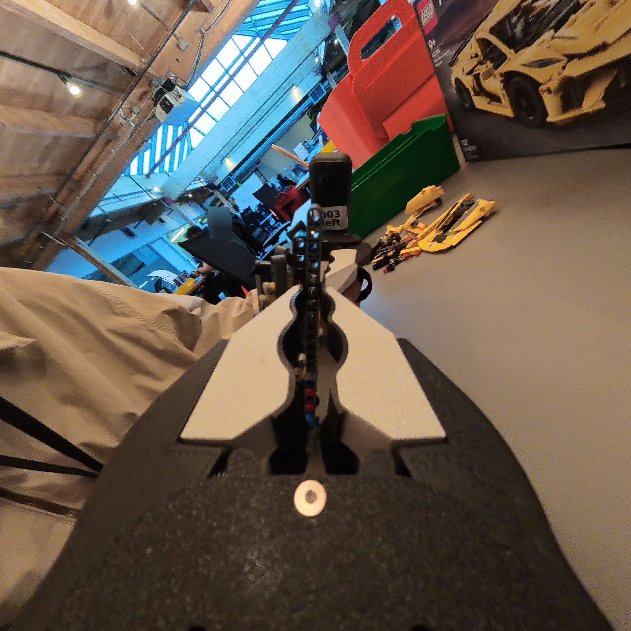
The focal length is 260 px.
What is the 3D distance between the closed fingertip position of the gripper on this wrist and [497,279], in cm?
22.0

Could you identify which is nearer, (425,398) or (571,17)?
(425,398)

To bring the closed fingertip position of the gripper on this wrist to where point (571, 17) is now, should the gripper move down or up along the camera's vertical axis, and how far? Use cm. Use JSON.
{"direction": "up", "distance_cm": 27.0}

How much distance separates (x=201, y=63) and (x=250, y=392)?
5762mm

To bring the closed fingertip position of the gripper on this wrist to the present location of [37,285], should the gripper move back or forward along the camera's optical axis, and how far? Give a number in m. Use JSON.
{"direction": "forward", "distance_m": 0.210}

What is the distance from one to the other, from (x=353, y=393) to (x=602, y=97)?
0.423m

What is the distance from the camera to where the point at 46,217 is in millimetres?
4706

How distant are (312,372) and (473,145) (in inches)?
21.36

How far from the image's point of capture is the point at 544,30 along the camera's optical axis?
0.914ft

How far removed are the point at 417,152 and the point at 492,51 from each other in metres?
0.169

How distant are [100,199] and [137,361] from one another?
239.44 inches

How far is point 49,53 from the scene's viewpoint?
2949 mm

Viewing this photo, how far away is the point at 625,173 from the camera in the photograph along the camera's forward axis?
25.8cm

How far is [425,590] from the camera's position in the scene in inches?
1.55

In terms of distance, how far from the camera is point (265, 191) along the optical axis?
11.060ft

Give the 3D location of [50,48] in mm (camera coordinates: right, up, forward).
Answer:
(-2921, 2942, 2921)

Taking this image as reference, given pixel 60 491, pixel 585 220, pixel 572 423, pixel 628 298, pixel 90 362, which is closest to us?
pixel 572 423

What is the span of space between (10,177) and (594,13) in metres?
5.971

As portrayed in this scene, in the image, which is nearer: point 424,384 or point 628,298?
point 424,384

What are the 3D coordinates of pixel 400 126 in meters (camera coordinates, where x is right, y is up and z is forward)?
(0.212, 0.475, 0.665)

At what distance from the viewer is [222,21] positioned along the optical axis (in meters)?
3.799

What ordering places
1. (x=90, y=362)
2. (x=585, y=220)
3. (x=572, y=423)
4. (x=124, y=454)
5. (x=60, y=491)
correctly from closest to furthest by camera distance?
1. (x=124, y=454)
2. (x=572, y=423)
3. (x=585, y=220)
4. (x=60, y=491)
5. (x=90, y=362)

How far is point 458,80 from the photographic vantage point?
414 mm

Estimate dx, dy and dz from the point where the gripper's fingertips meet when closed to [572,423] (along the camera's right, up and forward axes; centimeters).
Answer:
(15.1, -7.8, 0.3)

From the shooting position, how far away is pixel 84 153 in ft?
13.430

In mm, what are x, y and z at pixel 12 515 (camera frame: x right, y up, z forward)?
(-284, -187, 248)

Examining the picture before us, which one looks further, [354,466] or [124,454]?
[354,466]
